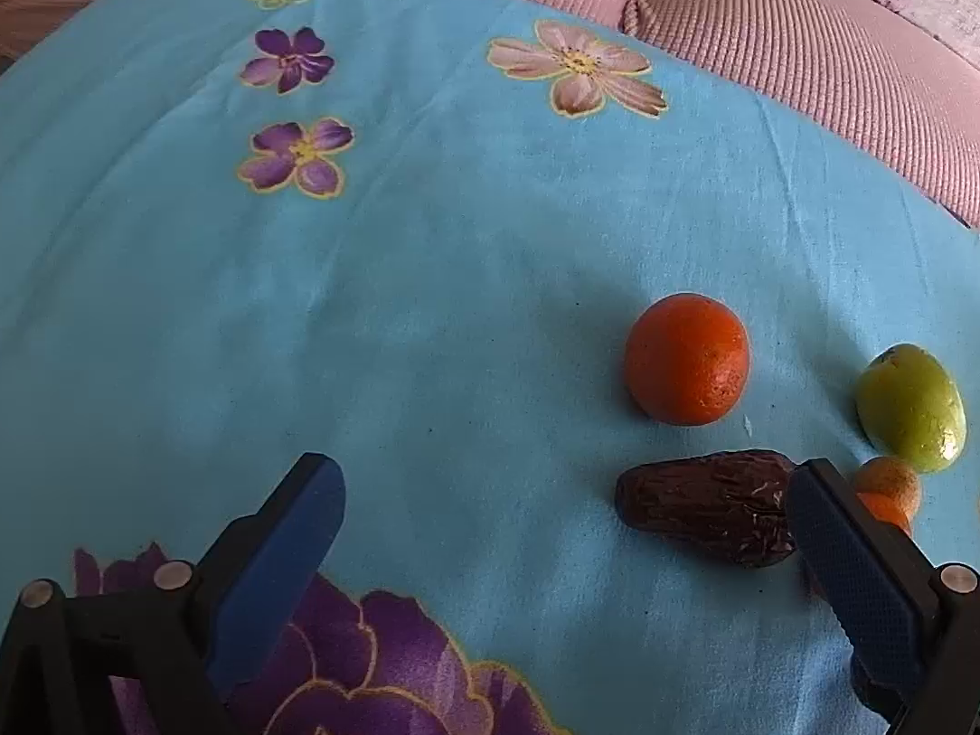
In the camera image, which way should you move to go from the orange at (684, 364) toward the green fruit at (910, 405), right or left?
right
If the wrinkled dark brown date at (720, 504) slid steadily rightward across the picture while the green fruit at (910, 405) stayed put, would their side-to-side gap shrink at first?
yes
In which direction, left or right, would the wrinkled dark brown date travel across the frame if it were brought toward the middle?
left
